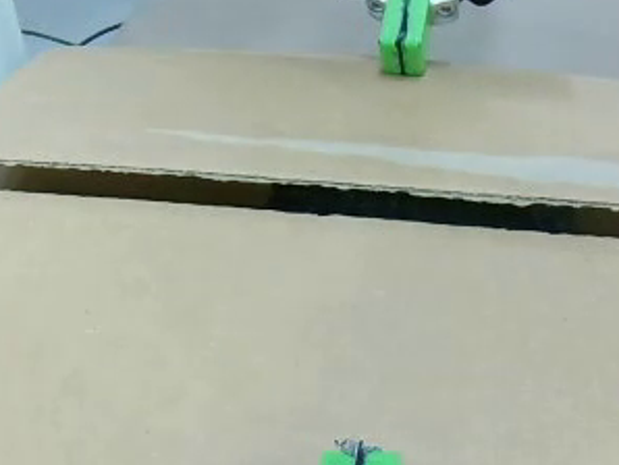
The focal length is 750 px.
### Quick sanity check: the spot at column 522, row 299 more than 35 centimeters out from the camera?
nope

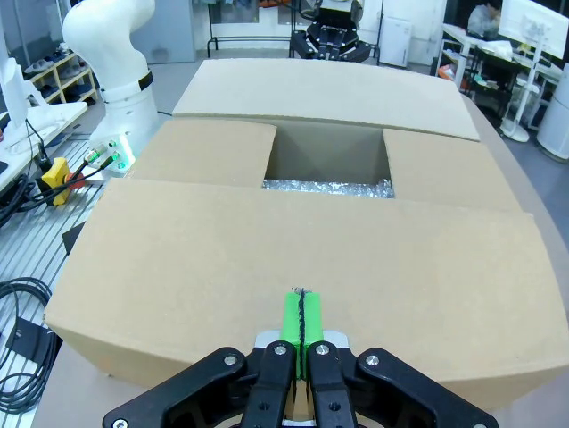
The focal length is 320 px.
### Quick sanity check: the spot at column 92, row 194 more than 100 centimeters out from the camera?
nope

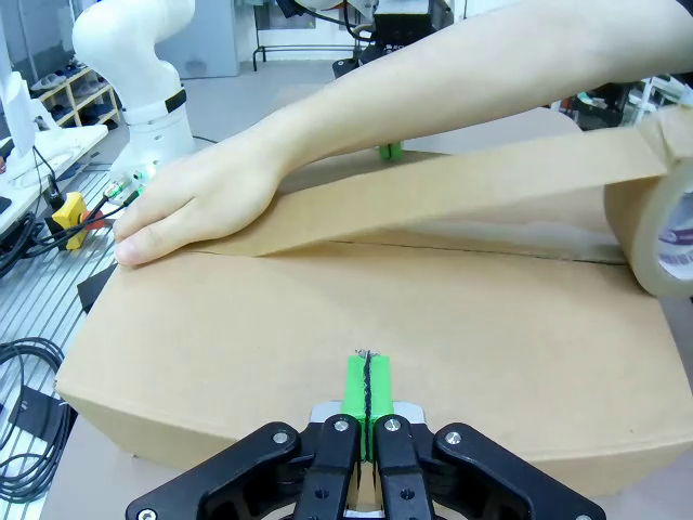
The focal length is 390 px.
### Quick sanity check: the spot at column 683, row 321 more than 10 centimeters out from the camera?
yep

